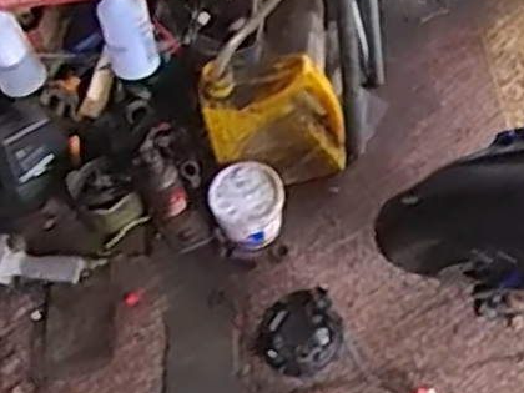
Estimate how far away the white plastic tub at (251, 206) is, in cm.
149.6
